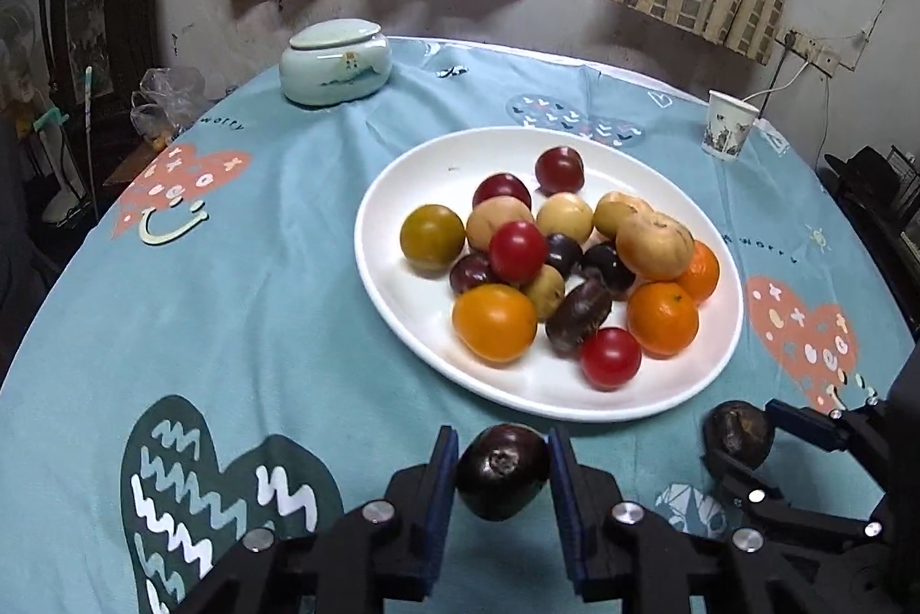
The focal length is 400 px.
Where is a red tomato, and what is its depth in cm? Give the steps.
Position in the image: (611, 358)
Endpoints: (582, 376), (636, 340)
Apparent size = sqrt((636 - 582)^2 + (376 - 340)^2) = 65 px
Physical size: about 3.3 cm
Depth = focal length * physical size / apparent size = 400 * 3.3 / 65 = 20.3 cm
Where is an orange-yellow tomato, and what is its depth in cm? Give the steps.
Position in the image: (495, 323)
Endpoints: (465, 292), (524, 351)
Apparent size = sqrt((524 - 465)^2 + (351 - 292)^2) = 83 px
Physical size: about 4.1 cm
Depth = focal length * physical size / apparent size = 400 * 4.1 / 83 = 19.8 cm
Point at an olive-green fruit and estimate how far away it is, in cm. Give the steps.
Position in the image: (433, 238)
Endpoints: (411, 265), (451, 210)
Apparent size = sqrt((451 - 411)^2 + (265 - 210)^2) = 68 px
Physical size: about 3.8 cm
Depth = focal length * physical size / apparent size = 400 * 3.8 / 68 = 22.4 cm
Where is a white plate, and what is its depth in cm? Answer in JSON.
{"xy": [397, 286], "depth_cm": 22.2}
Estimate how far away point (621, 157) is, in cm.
30.8
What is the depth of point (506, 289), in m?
0.195
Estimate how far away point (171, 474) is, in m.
0.143
